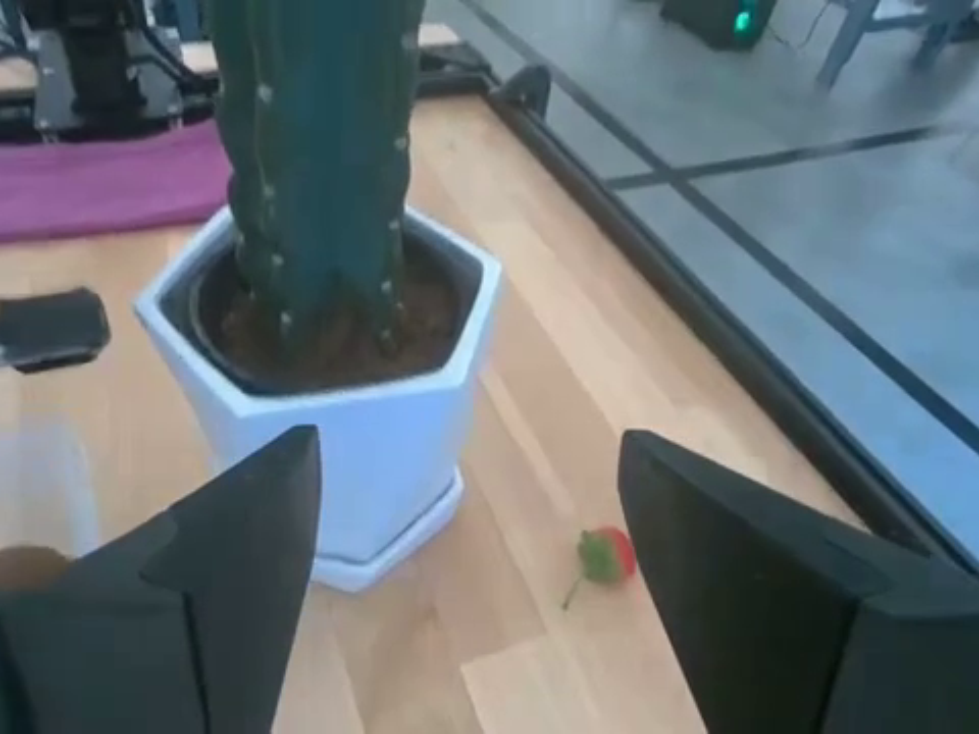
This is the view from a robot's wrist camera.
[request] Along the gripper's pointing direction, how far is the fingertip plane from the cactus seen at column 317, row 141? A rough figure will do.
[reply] The forward distance from the fingertips along the approach axis to the cactus seen at column 317, row 141 is 11 centimetres.
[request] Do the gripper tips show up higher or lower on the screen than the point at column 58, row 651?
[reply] In the picture, the gripper tips appear higher than the point at column 58, row 651.
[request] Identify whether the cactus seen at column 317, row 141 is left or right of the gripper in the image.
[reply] Compared with the jaws, the cactus seen at column 317, row 141 is off to the left.
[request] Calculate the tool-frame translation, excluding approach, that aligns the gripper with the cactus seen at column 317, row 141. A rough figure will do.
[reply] To center the cactus seen at column 317, row 141 on the tool axis, the gripper moves 4 centimetres left and 5 centimetres up.
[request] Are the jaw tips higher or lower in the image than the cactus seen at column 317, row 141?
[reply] In the image, the jaw tips appear lower than the cactus seen at column 317, row 141.
